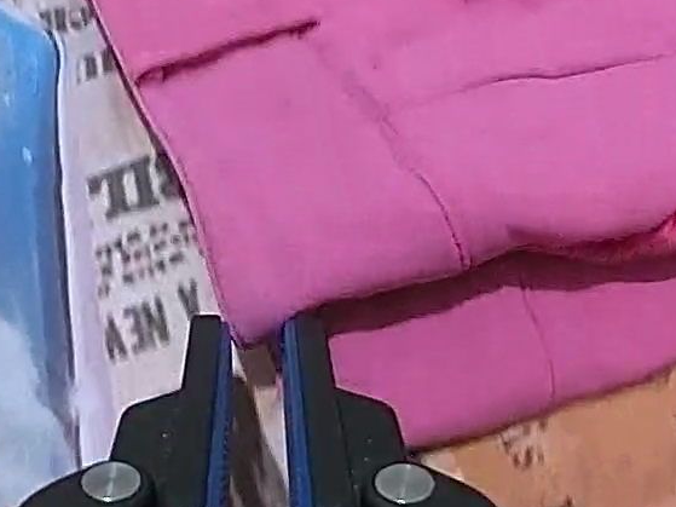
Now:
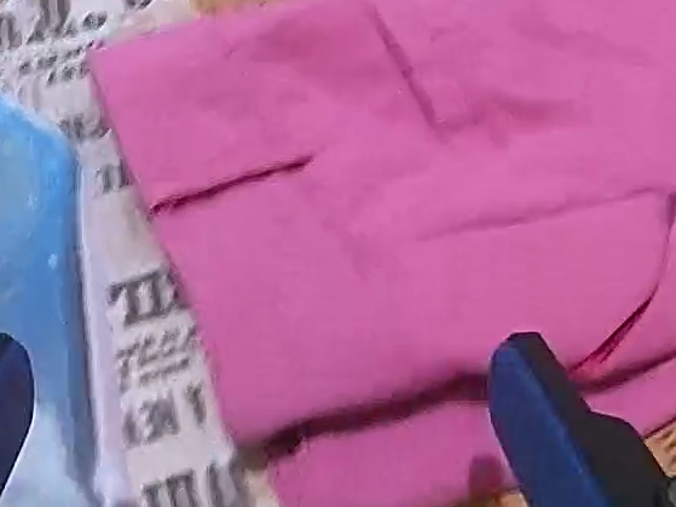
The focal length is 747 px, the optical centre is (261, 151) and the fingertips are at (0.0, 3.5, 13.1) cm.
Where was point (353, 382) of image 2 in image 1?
[384, 255]
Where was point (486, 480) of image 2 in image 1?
[550, 386]
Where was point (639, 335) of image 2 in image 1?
out of view
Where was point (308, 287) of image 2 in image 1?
[322, 152]
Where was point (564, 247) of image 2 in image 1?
[623, 98]
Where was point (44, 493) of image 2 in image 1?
[11, 421]
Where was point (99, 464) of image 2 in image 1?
[75, 382]
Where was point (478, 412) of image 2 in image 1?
[534, 299]
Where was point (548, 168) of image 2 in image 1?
[589, 29]
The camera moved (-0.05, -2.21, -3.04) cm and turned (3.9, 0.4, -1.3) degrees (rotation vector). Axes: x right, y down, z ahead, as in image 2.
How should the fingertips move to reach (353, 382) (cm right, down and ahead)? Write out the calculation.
Match in image 1: (384, 255)
Lens distortion: too large to triangulate
Estimated depth ≈ 16.3 cm
Right of the camera ≈ 2.1 cm
Down from the camera ≈ 5.2 cm
Offset = (right, down, depth) − fingertips = (2.1, 5.2, 16.3) − (0.0, 3.5, 13.1) = (2.1, 1.7, 3.2) cm
Between the fingers? no
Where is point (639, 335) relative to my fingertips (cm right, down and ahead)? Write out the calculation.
Match in image 1: out of view, so can't triangulate
Estimated depth ≈ 15.8 cm
Right of the camera ≈ 9.0 cm
Down from the camera ≈ 4.4 cm
Offset = (right, down, depth) − fingertips = (9.0, 4.4, 15.8) − (0.0, 3.5, 13.1) = (9.0, 0.9, 2.7) cm
Between the fingers? no
